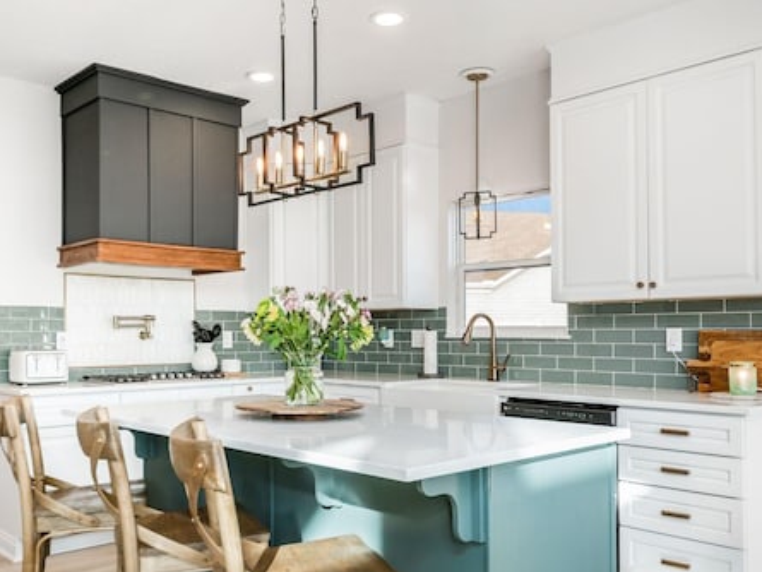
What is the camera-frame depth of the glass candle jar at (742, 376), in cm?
347.7
